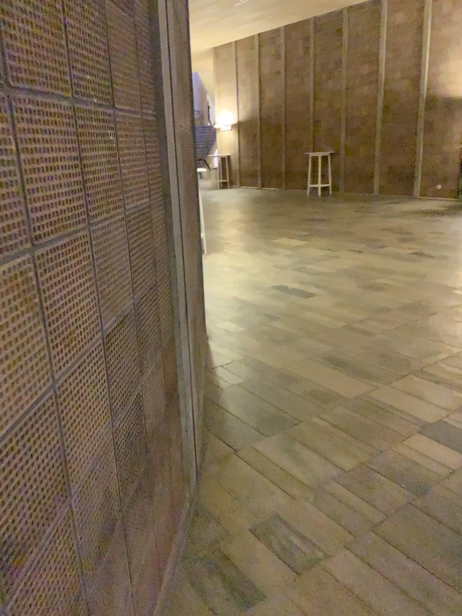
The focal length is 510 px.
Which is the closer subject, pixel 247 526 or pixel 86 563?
pixel 86 563

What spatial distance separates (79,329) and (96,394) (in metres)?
0.18

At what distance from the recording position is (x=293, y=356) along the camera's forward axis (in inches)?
145

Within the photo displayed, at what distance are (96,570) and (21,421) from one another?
21.7 inches

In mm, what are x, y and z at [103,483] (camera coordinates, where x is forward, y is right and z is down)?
(1188, -294, 424)

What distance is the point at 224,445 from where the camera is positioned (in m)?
2.62

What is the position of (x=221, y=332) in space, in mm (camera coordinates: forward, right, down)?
(4137, -70, 250)

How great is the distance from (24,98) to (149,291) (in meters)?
0.79

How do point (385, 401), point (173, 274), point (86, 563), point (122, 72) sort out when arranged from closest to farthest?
point (86, 563)
point (122, 72)
point (173, 274)
point (385, 401)

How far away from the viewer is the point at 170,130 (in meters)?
1.75

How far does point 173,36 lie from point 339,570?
6.51 ft

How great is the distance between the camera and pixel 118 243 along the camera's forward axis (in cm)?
131

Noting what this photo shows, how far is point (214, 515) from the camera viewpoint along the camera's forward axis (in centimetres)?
213

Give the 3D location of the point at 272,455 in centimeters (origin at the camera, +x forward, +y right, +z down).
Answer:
(254, 21, 76)

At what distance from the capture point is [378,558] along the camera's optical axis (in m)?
1.88

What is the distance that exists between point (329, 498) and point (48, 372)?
1.66 m

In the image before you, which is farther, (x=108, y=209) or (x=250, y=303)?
(x=250, y=303)

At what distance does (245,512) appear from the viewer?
2.14 metres

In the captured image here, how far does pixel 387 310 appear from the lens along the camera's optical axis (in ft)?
14.9

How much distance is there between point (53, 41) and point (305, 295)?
419 centimetres

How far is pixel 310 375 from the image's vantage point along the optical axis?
3381 millimetres

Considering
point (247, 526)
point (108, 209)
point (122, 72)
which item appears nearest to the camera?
point (108, 209)

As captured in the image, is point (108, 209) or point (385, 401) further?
point (385, 401)
